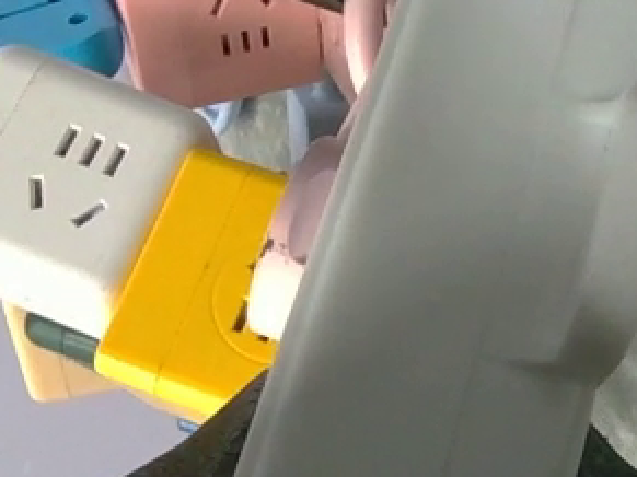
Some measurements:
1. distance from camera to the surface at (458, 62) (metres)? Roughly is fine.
The camera sees the surface at (458, 62) at a depth of 0.10 metres.
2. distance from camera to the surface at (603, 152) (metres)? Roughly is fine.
The camera sees the surface at (603, 152) at a depth of 0.09 metres.
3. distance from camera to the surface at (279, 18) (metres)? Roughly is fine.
The camera sees the surface at (279, 18) at a depth of 0.32 metres.
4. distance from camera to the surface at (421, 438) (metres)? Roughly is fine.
The camera sees the surface at (421, 438) at a depth of 0.09 metres.
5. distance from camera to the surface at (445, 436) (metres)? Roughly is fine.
The camera sees the surface at (445, 436) at a depth of 0.09 metres.
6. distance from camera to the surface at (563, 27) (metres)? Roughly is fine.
The camera sees the surface at (563, 27) at a depth of 0.10 metres.
